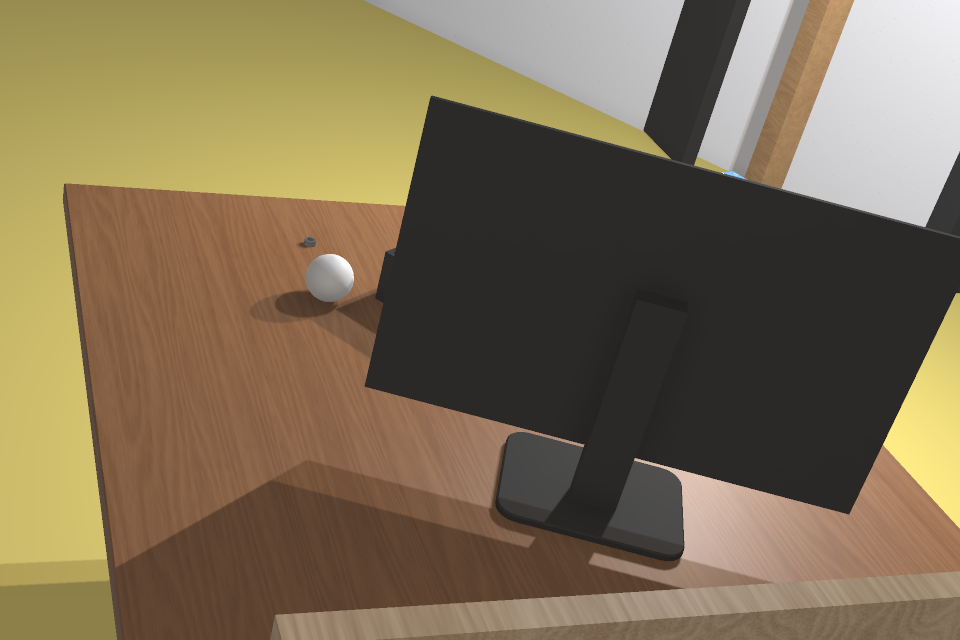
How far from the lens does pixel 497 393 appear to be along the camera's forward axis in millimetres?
1434

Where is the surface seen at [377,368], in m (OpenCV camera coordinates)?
(-0.116, 0.055, 1.436)

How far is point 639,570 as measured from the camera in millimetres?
1396

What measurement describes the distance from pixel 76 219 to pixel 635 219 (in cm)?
85.2

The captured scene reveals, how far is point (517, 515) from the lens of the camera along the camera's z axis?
4.636 ft

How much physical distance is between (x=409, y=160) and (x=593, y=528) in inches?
99.64

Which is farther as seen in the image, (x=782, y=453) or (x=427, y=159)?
(x=782, y=453)

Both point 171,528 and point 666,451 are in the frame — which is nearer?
point 171,528

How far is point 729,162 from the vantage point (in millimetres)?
4384

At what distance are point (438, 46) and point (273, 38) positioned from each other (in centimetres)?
67.0

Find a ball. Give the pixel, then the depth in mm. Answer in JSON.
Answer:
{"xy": [329, 278], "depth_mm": 1693}

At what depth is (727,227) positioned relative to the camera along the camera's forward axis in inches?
51.46

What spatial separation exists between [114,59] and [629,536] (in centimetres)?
304.4

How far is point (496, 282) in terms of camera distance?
1367 millimetres

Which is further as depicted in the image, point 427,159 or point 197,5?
point 197,5

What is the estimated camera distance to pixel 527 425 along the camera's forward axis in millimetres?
1450

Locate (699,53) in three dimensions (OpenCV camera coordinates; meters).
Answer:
(0.727, -0.883, 4.212)

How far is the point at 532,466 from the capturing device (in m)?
1.499
